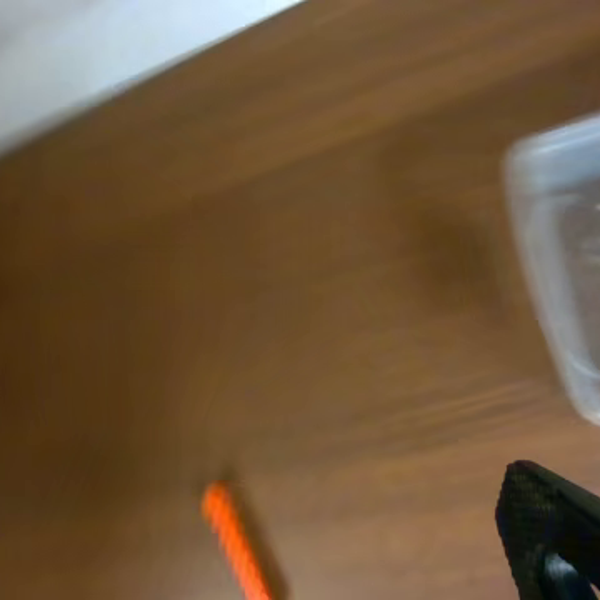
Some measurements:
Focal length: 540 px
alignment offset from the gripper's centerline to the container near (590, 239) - 26.1 centimetres to the right, then 6.5 centimetres down
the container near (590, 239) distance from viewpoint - 40.7 centimetres
